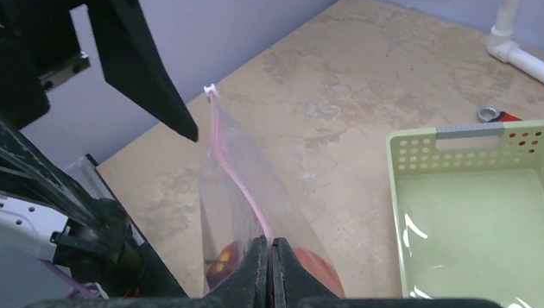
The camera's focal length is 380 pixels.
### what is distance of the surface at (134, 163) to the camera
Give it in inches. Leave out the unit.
27

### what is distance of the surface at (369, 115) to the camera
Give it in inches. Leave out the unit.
25

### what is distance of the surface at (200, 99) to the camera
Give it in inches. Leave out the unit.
30

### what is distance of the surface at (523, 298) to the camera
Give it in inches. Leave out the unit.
16

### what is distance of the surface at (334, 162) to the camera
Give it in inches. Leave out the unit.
23

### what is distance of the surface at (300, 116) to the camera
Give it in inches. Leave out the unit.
26

